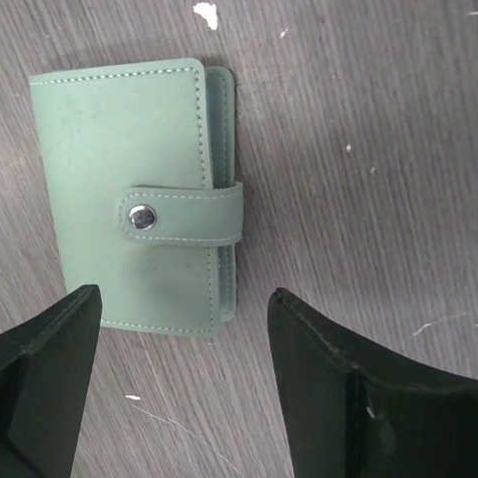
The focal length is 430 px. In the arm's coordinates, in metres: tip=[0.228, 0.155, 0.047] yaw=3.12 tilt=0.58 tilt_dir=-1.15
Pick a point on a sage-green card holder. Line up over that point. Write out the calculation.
Sage-green card holder: pixel (134, 119)
Spot straight below the gripper: (193, 276)
Error right in the image ≈ -0.022 m
Error up in the image ≈ 0.058 m
Image right, in the arm's axes = (cos(yaw), sin(yaw)) = (cos(3.12), sin(3.12)) = (-1.000, 0.022)
Image up, in the arm's axes = (-sin(yaw), cos(yaw)) = (-0.022, -1.000)
Move = error right × image right + error up × image up = -0.022 × (-1.000, 0.022) + 0.058 × (-0.022, -1.000) = (0.021, -0.058) m
Goal = tip + move = (0.228, 0.155) + (0.021, -0.058) = (0.249, 0.097) m
Distance to move = √(0.021² + (-0.058)²) = 0.062 m
Lined up before the move (within 0.02 m)? 0.062 ≥ 0.02, so no
